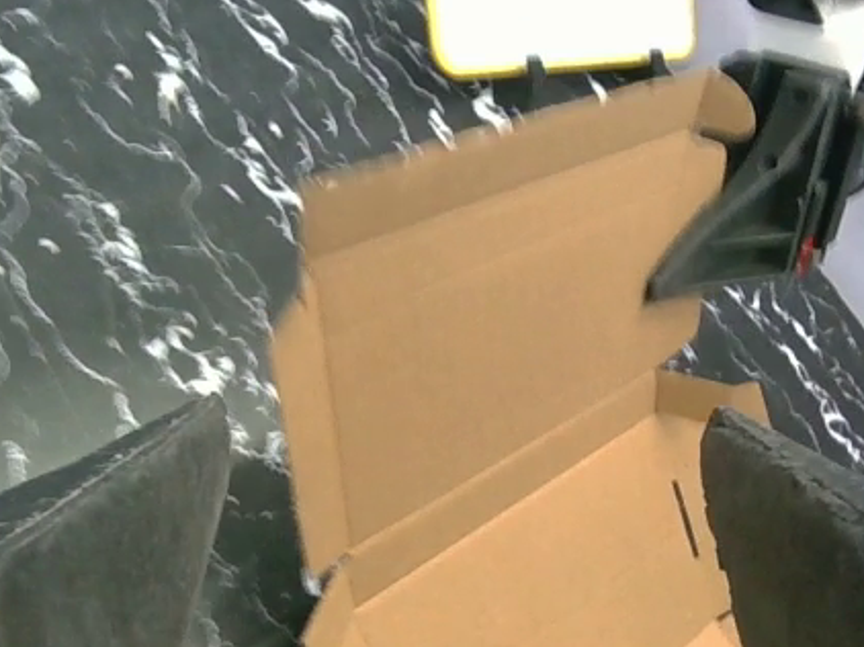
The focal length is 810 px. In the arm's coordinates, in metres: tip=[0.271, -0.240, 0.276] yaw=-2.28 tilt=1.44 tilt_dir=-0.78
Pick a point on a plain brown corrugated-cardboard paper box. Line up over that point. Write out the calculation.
Plain brown corrugated-cardboard paper box: at (514, 641)
Going straight down, the gripper lands at: (178, 640)
Gap right in the picture ~ 0.147 m
Gap up in the picture ~ 0.008 m
Picture right, in the arm's axes = (cos(yaw), sin(yaw)) = (cos(-2.28), sin(-2.28)) = (-0.651, -0.759)
Picture up, in the arm's axes = (-sin(yaw), cos(yaw)) = (0.759, -0.651)
Move = gap right * picture right + gap up * picture up = 0.147 * (-0.651, -0.759) + 0.008 * (0.759, -0.651) = (-0.090, -0.117) m
Target = tip + move = (0.271, -0.240) + (-0.090, -0.117) = (0.181, -0.357) m
Distance to move = sqrt((-0.090)**2 + (-0.117)**2) = 0.148 m
Lined up before the move (within 0.02 m)? 0.148 >= 0.02, so no
